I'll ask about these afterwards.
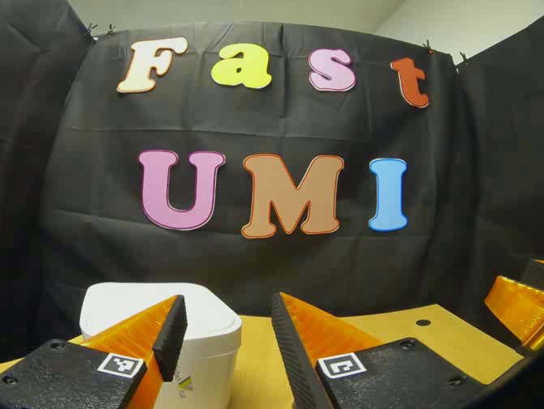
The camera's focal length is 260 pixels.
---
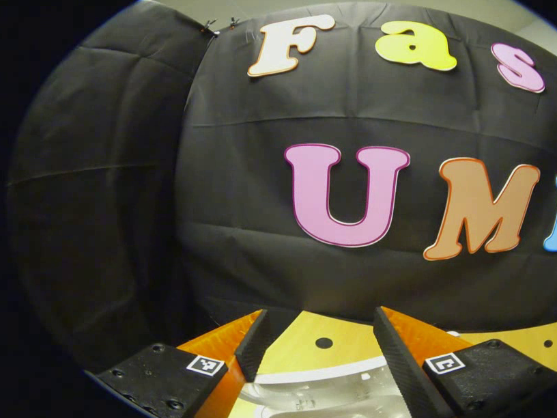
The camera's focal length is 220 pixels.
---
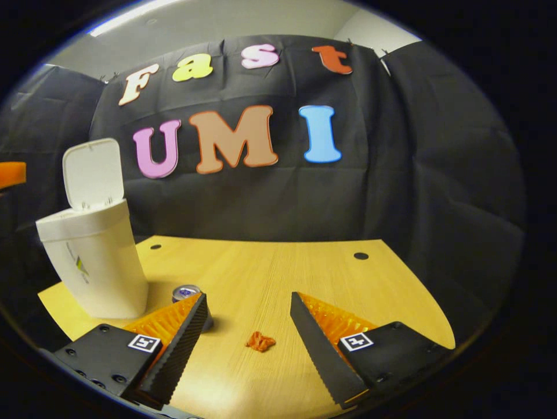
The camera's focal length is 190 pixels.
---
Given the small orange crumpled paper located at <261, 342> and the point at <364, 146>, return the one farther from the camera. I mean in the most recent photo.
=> point at <364, 146>
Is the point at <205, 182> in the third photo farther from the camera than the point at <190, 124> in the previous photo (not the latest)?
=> yes
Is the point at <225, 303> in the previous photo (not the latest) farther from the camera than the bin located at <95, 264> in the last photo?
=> yes
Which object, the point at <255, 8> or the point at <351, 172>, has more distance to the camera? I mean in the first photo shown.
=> point at <255, 8>
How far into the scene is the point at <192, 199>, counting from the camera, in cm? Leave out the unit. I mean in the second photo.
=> 73.3
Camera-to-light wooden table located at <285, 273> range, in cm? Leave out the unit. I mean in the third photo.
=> 55.6
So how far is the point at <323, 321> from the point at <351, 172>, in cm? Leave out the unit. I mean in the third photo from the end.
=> 77.1
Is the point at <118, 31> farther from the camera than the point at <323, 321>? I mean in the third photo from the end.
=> yes
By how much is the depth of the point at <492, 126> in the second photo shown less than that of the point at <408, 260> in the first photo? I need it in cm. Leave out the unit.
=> 55.6
